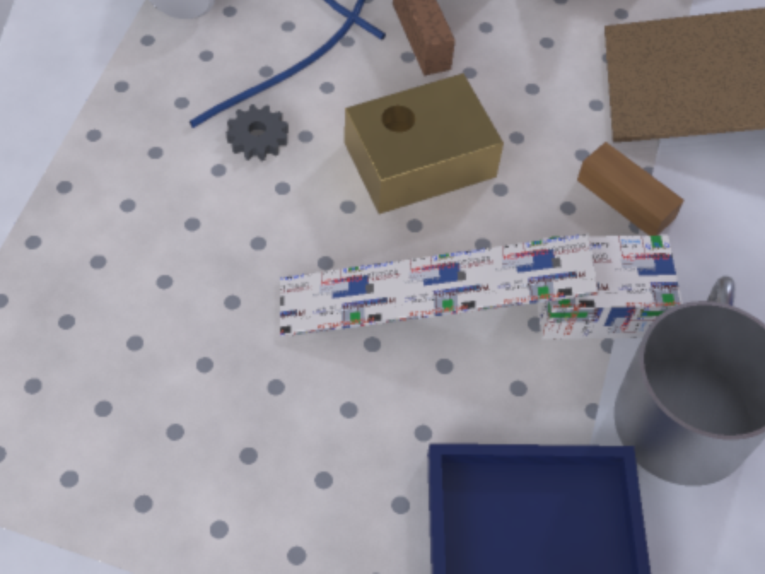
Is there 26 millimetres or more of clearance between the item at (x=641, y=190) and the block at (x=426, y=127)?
yep
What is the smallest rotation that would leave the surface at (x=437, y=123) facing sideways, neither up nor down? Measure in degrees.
90°
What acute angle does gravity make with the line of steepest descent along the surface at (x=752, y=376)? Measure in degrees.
1°
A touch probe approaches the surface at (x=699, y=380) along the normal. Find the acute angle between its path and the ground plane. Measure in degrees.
90°
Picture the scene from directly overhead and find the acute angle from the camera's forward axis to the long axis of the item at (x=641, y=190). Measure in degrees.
49°
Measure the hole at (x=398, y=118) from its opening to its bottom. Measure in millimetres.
17 millimetres
